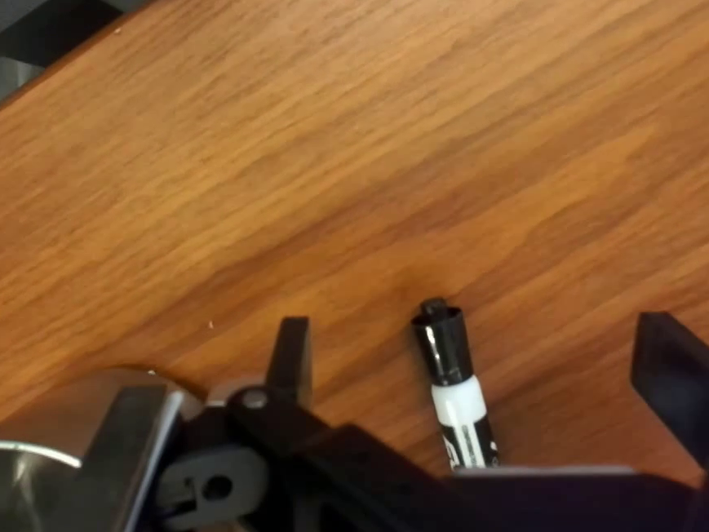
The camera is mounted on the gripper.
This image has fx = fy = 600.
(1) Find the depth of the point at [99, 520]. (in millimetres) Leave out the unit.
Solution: 81
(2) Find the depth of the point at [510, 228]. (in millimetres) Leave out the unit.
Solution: 211
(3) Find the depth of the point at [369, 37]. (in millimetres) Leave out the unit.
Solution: 203
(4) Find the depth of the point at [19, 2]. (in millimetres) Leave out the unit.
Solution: 227
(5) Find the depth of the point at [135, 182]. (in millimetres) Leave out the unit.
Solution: 217
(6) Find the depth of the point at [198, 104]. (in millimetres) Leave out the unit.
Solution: 211
